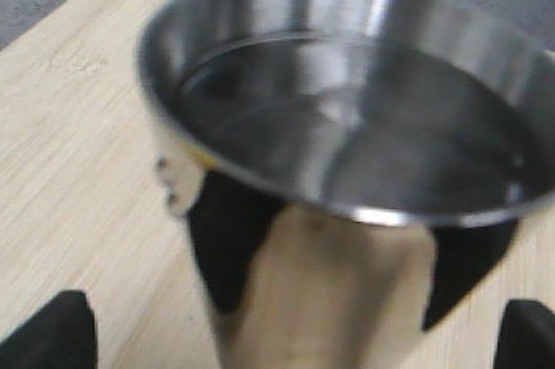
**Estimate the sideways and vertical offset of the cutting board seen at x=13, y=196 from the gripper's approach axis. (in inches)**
3.2 left; 0.9 down

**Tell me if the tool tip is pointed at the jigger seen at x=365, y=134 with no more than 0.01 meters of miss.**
No

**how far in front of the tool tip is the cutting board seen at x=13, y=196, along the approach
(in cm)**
10.5

